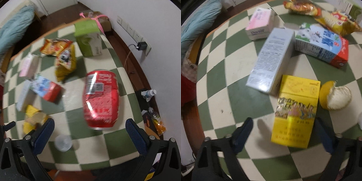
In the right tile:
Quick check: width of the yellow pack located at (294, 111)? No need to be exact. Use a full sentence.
The width of the yellow pack located at (294, 111) is 4 cm.
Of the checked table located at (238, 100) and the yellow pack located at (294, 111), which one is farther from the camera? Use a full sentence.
Seen from the camera, of the yellow pack located at (294, 111) and the checked table located at (238, 100) the further one is the checked table.
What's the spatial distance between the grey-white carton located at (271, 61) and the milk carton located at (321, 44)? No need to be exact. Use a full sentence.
In the real scene, the grey-white carton located at (271, 61) and the milk carton located at (321, 44) are separated by 6 cm, point to point.
